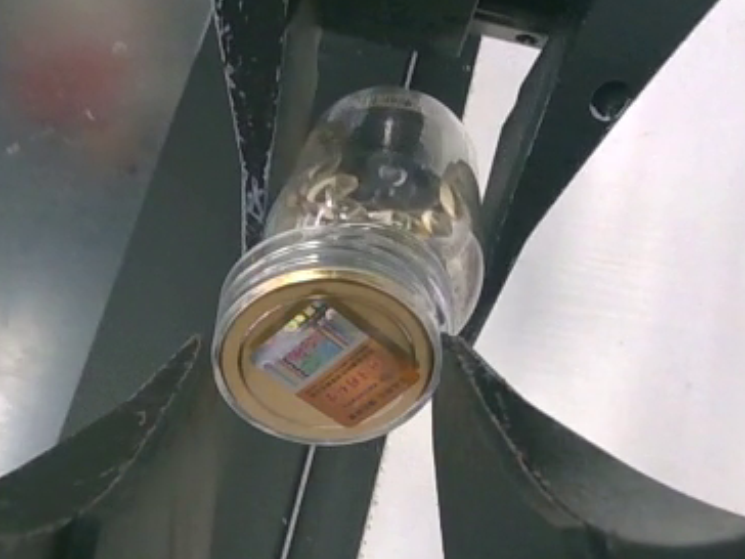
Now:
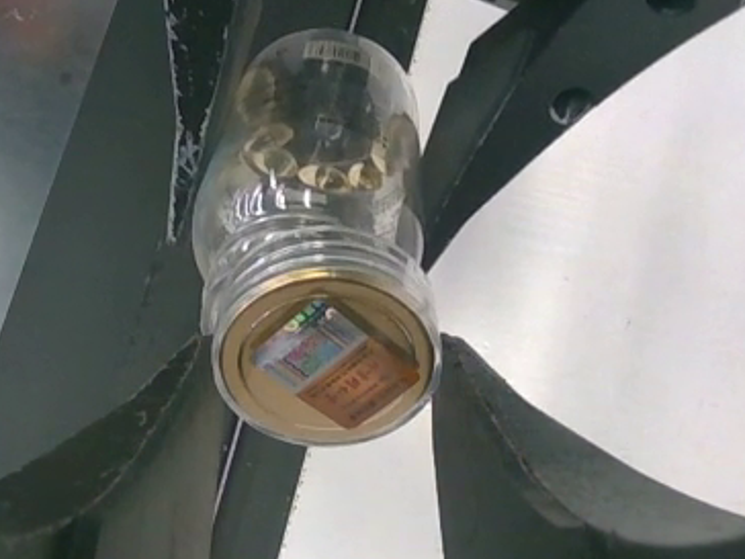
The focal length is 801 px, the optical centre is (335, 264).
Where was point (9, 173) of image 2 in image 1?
[79, 258]
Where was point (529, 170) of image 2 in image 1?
[578, 239]
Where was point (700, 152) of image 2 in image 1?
out of view
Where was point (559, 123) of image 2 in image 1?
moved
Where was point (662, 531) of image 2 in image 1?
on the gripper
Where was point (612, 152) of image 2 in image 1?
[661, 218]
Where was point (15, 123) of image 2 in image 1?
[86, 212]
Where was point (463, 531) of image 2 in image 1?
on the gripper
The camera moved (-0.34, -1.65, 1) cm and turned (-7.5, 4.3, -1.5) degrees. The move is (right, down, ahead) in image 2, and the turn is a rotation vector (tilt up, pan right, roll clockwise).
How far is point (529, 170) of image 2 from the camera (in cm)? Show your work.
In image 1: (578, 239)
Lens distortion: small
Without the rotation = (578, 239) rotated by (7.5, -4.3, 1.5) degrees = (518, 140)
Parallax in y = 140 − 170 = -30 px
Pixels from centre = 140 − 264 = -124 px
Depth = (focal length × move down − pixels from centre × move ahead) / parallax = (801 × (-1.65) − (-124) × 1) / (-30) = (-1321.65 − (-124)) / (-30) = -1197.65 / (-30) = 39.9 cm
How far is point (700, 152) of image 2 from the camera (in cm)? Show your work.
In image 1: out of view, so can't triangulate
Depth ≈ 39.7 cm
